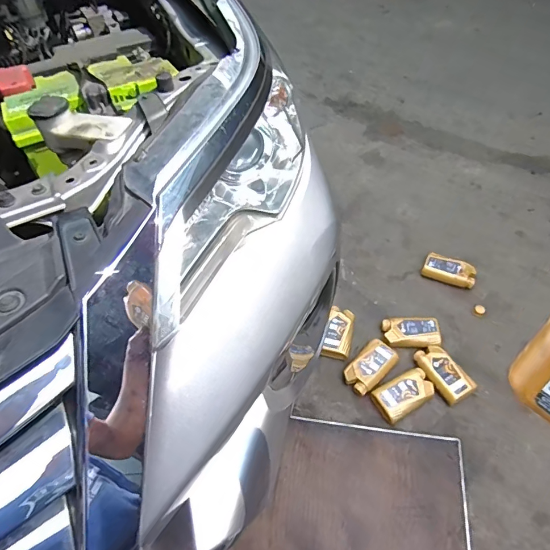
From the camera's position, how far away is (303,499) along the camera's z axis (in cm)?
132.6

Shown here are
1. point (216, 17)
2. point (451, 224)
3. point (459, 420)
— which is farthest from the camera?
point (451, 224)

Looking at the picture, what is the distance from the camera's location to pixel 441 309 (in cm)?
174.8

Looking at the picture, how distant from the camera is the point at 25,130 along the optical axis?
637 millimetres

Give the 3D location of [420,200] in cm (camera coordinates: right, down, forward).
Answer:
(77.2, -39.4, 219.7)

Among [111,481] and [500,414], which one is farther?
[500,414]

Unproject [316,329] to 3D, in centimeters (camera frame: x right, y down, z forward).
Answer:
(9.0, 12.0, 90.5)

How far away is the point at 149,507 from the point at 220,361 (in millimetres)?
164

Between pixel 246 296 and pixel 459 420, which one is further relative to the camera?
pixel 459 420

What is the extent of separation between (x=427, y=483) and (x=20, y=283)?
1342 mm

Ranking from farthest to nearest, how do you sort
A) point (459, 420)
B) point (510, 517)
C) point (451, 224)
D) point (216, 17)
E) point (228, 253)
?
point (451, 224)
point (459, 420)
point (510, 517)
point (216, 17)
point (228, 253)

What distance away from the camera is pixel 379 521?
1277 millimetres

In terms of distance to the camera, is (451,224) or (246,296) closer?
(246,296)

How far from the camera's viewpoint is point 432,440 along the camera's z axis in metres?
1.385

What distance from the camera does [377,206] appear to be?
2.176 m

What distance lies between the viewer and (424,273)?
72.34 inches

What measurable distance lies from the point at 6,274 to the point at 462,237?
2003 mm

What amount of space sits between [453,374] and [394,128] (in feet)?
5.337

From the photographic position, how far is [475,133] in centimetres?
255.9

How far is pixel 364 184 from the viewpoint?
2.199m

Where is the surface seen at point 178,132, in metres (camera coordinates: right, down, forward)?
(-0.112, -0.166, 0.482)

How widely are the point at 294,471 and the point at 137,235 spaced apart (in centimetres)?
119.2

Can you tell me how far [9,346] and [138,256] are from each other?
13.1 cm
